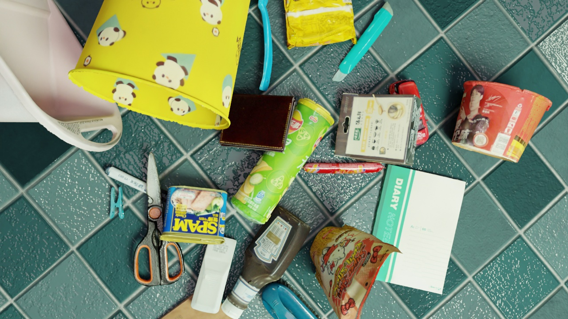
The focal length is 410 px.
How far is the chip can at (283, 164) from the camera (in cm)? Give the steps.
Edge pixels: (320, 105), (243, 216)
Actual span parallel to the image plane ≈ 22.8 cm
Apparent span = sqrt((320 - 243)^2 + (216 - 105)^2) = 135 px
Depth = focal length * actual span / apparent span = 410 * 22.8 / 135 = 69.2 cm
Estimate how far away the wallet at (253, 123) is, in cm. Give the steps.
Edge pixels: (222, 130), (288, 130)
Actual span parallel to the image plane ≈ 11.0 cm
Apparent span = 288 - 222 = 66 px
Depth = focal length * actual span / apparent span = 410 * 11.0 / 66 = 68.3 cm
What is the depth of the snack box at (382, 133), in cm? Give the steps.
Edge pixels: (337, 127), (418, 127)
Actual span parallel to the image plane ≈ 13.7 cm
Apparent span = 418 - 337 = 81 px
Depth = focal length * actual span / apparent span = 410 * 13.7 / 81 = 69.3 cm
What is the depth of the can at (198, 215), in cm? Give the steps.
Edge pixels: (163, 215), (225, 215)
Actual span parallel to the image plane ≈ 10.1 cm
Apparent span = 225 - 163 = 62 px
Depth = focal length * actual span / apparent span = 410 * 10.1 / 62 = 66.8 cm
